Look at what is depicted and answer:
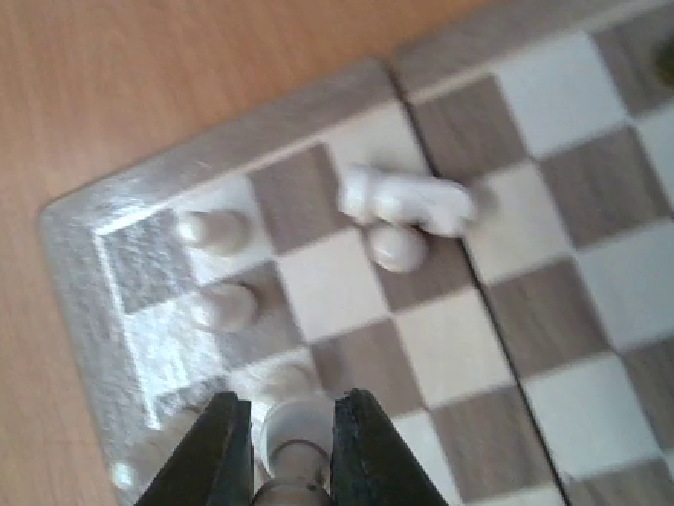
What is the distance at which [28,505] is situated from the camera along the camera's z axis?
0.803ft

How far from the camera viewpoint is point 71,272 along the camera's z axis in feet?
0.708

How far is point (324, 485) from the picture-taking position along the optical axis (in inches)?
3.62

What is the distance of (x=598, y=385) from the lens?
0.185 meters

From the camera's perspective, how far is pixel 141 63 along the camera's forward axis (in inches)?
9.37

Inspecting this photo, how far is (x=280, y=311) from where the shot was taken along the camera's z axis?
0.201 meters

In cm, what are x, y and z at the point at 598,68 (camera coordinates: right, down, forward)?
(7.9, -5.6, 18.5)

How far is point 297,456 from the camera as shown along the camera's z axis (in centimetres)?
9.7

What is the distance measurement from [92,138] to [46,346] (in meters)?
0.089

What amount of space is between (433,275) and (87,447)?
6.18 inches

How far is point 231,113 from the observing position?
23.1 centimetres

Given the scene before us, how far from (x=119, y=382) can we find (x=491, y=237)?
13.7cm

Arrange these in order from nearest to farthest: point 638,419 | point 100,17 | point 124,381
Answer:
point 638,419 < point 124,381 < point 100,17

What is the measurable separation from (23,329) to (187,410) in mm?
93

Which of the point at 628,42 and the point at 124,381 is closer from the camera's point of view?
the point at 628,42

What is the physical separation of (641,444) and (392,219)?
9.6 centimetres

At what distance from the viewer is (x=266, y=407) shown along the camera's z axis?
0.659ft

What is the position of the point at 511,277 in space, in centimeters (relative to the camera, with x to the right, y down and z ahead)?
(5.3, 0.7, 18.9)

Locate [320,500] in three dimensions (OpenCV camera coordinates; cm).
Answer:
(-0.2, 3.4, 8.5)

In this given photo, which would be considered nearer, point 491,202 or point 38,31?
point 491,202

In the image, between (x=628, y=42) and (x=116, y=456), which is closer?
(x=628, y=42)

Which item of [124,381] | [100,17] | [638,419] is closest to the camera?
[638,419]

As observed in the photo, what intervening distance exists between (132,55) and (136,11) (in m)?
0.019
